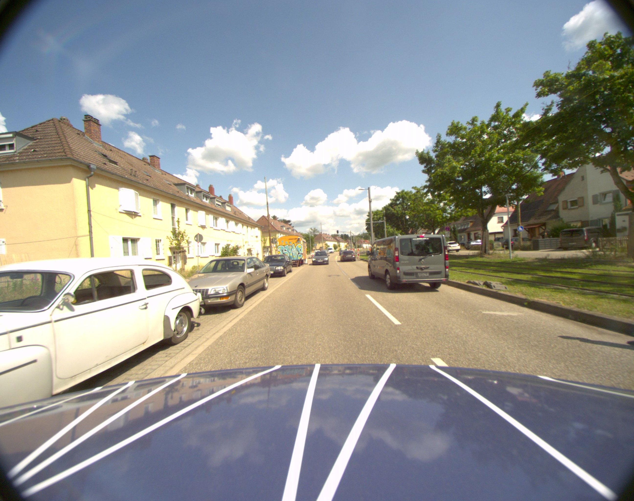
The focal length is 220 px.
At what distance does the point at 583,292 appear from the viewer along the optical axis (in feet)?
22.0

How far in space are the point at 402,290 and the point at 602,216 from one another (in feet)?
103

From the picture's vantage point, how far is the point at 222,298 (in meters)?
5.62

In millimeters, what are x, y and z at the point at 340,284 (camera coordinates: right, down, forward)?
(1103, 1510, 10828)

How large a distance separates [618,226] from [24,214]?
42956mm

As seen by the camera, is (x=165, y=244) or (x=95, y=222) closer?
(x=95, y=222)

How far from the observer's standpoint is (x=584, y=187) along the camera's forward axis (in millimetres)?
24235

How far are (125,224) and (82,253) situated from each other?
2.96m

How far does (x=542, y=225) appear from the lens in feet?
98.3

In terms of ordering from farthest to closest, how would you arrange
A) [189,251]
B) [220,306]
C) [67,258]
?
1. [189,251]
2. [67,258]
3. [220,306]

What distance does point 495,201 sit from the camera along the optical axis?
18.6m

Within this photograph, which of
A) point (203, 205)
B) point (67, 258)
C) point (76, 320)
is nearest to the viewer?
point (76, 320)

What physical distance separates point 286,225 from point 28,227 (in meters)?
56.5

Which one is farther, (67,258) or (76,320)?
(67,258)

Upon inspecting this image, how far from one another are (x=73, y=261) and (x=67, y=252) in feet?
1.78

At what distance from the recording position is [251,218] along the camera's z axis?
38.9 m

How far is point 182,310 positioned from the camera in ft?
12.7

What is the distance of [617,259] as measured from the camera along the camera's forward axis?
35.7 feet

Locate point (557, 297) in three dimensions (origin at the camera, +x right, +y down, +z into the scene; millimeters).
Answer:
(6717, 1256, 6256)

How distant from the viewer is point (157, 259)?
1552 centimetres

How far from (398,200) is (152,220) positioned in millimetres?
36209

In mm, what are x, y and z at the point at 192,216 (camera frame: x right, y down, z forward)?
(-11199, -3230, 19865)

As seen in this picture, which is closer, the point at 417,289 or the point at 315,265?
the point at 417,289
